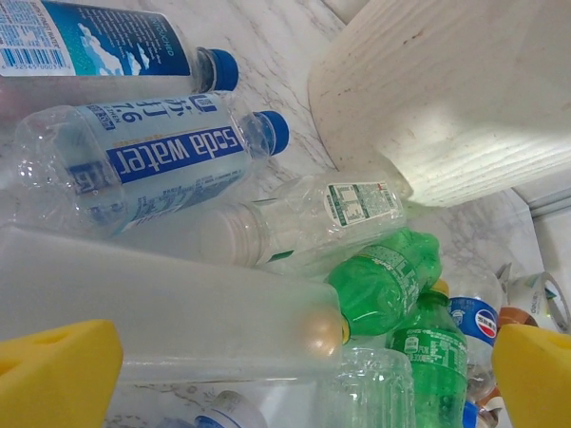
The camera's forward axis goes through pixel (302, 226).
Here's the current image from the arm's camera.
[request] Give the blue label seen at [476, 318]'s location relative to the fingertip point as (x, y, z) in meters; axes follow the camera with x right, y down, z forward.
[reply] (0.163, 0.058, 0.254)
